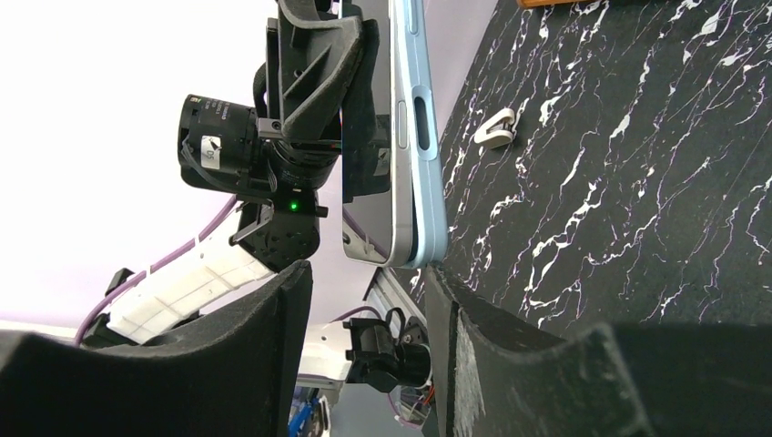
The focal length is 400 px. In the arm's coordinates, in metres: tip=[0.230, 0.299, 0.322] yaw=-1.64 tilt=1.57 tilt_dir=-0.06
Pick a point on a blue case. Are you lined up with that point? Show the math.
Blue case: pixel (411, 35)
Where the gripper would land if lowered straight down: (771, 382)
Error right in the picture ≈ 0.062 m (measured in the arm's xy plane; from this camera angle, the point appears left of the landing spot)
Error up in the picture ≈ 0.058 m
Picture right, in the arm's axes = (cos(yaw), sin(yaw)) = (cos(-1.64), sin(-1.64)) = (-0.069, -0.998)
Picture up, in the arm's axes = (-sin(yaw), cos(yaw)) = (0.998, -0.069)
Move = error right × picture right + error up × picture up = 0.062 × (-0.069, -0.998) + 0.058 × (0.998, -0.069) = (0.054, -0.066) m
New position = tip + move = (0.230, 0.299) + (0.054, -0.066) = (0.284, 0.233) m
Length of the move = √(0.054² + (-0.066)²) = 0.085 m
Lined up (within 0.02 m)? 0.085 ≥ 0.02, so no
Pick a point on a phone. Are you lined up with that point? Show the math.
Phone: pixel (379, 218)
Where the gripper would land if lowered straight down: (771, 382)
Error right in the picture ≈ 0.010 m (measured in the arm's xy plane; from this camera angle, the point appears left of the landing spot)
Error up in the picture ≈ 0.017 m
Picture right, in the arm's axes = (cos(yaw), sin(yaw)) = (cos(-1.64), sin(-1.64)) = (-0.069, -0.998)
Picture up, in the arm's axes = (-sin(yaw), cos(yaw)) = (0.998, -0.069)
Move = error right × picture right + error up × picture up = 0.010 × (-0.069, -0.998) + 0.017 × (0.998, -0.069) = (0.016, -0.011) m
New position = tip + move = (0.230, 0.299) + (0.016, -0.011) = (0.246, 0.288) m
Length of the move = √(0.016² + (-0.011)²) = 0.019 m
Lined up (within 0.02 m)? 0.019 < 0.02, so yes
